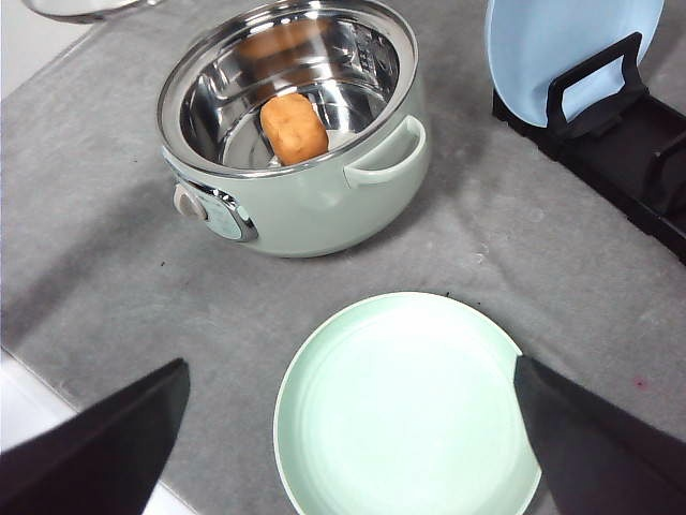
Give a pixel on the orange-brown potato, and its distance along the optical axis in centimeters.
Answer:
[295,128], 44.4 centimeters

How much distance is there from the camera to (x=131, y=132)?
0.65 m

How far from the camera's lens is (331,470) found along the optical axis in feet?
1.20

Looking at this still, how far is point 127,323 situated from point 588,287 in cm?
43.0

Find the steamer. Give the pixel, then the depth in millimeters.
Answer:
(312, 182), 372 millimeters

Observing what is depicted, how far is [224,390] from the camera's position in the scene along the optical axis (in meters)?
0.42

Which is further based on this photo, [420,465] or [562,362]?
[562,362]

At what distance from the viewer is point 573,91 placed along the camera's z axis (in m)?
0.48

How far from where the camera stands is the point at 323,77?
0.50 m

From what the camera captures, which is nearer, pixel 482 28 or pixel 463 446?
pixel 463 446

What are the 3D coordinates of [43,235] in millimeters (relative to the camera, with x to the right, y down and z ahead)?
(-364, -24, 574)

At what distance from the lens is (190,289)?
489 mm

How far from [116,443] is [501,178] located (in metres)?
0.45

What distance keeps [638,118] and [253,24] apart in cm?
38.8

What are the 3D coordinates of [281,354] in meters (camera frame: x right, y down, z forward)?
(-0.063, 0.088, 0.431)

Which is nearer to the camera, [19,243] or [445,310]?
[445,310]

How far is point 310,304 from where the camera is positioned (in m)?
0.45

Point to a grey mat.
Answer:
[98, 259]

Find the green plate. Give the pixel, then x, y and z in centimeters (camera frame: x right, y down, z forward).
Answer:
(407, 408), at (4.3, 11.8, 37.7)

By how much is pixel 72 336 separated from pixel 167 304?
0.10 m

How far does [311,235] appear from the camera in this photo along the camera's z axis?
0.42 meters
